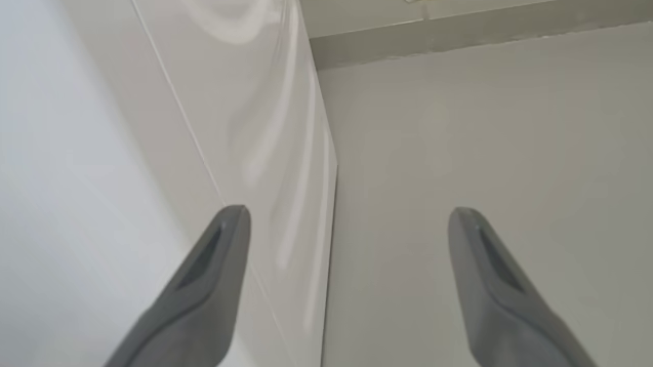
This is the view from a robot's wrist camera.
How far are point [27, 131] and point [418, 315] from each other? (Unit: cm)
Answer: 44.3
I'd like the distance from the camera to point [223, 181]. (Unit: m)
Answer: 0.314
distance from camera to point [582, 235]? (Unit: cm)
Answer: 59.4
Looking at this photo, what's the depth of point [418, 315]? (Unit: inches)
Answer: 22.0
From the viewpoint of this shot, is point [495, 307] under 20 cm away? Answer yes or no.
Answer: Yes.
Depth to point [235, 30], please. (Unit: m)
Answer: 0.367
